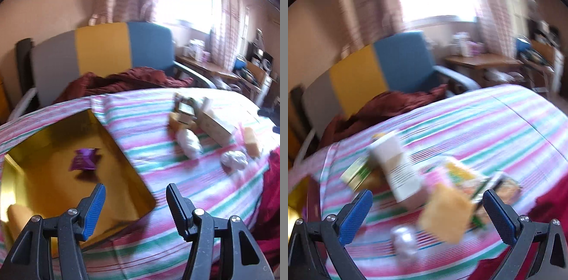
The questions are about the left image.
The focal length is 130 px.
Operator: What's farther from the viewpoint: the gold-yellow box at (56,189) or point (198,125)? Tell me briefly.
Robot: That would be point (198,125).
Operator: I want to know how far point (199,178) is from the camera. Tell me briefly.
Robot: The depth is 239 millimetres.
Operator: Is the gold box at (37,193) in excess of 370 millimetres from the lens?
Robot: no
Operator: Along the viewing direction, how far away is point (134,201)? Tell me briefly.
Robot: Maybe 209 millimetres.
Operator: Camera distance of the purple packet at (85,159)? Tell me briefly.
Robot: Somewhere near 227 millimetres.
